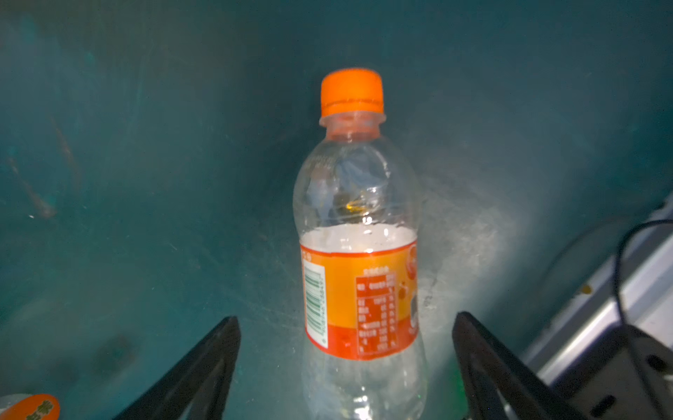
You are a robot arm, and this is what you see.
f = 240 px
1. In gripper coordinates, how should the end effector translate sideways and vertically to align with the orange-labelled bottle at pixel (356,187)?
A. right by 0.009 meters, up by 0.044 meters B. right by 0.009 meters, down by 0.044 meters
A
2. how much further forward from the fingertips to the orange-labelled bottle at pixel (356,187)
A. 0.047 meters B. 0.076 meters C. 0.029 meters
C
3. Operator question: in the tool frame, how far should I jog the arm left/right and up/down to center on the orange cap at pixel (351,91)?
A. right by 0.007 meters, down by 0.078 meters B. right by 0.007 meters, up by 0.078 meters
B
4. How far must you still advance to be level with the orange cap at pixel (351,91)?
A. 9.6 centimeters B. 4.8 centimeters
B
